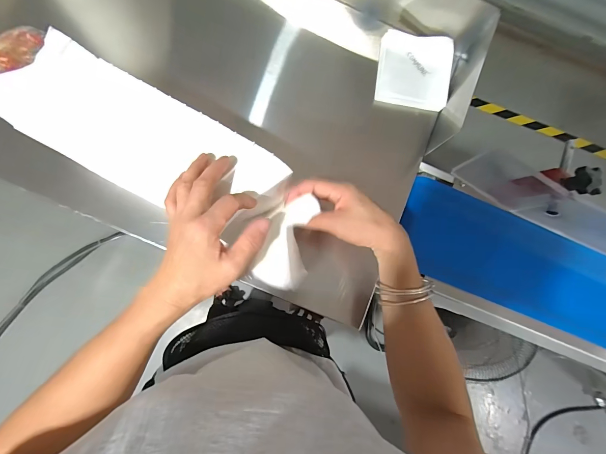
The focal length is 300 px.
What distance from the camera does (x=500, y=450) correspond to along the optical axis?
4.209 feet

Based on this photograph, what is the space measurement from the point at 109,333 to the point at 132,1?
0.614 meters

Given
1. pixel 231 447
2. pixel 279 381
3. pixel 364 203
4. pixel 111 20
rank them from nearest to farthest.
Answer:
1. pixel 231 447
2. pixel 279 381
3. pixel 364 203
4. pixel 111 20

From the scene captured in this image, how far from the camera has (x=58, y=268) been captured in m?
1.245

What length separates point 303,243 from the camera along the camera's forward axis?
1.846 ft

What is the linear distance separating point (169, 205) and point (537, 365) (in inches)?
64.37

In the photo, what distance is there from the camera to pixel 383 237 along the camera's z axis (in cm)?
33.1

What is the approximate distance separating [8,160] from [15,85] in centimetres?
45.8

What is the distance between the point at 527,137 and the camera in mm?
1561

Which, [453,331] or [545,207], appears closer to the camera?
[545,207]

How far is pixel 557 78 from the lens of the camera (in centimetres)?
158.2

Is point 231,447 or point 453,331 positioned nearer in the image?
point 231,447

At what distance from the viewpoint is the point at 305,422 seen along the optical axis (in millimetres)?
213

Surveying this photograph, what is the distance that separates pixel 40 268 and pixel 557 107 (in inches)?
108.81

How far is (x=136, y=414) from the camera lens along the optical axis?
0.202 m

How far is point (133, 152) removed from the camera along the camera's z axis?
36.4 cm

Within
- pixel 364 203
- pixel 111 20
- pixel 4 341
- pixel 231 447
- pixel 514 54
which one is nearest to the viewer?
pixel 231 447

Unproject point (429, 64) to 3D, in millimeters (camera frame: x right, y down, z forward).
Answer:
(211, -273, 497)

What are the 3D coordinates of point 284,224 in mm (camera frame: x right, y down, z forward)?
(-20, -3, 334)

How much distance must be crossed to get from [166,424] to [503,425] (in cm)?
160.7

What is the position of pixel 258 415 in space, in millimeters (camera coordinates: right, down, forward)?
(-33, 137, 216)

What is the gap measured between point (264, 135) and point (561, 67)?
74.63 inches

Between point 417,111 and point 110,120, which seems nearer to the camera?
point 110,120
